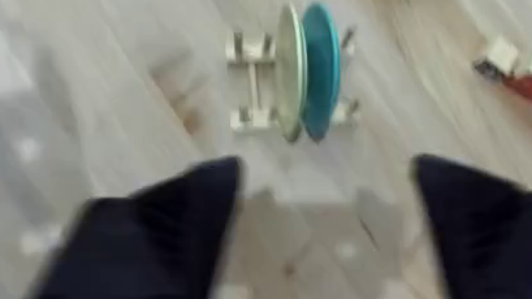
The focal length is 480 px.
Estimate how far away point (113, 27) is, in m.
0.46
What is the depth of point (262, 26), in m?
0.48
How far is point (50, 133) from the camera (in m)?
0.43
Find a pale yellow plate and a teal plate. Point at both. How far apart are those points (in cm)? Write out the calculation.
Pale yellow plate: at (290, 72), depth ≈ 37.5 cm
Teal plate: at (319, 66), depth ≈ 38.6 cm
Offset in the image plane ≈ 2.3 cm
Depth offset = 38.6 − 37.5 = 1.1 cm
Total distance = √(offset in the image plane² + depth offset²) = √(2.3² + 1.1²) = 2.5 cm
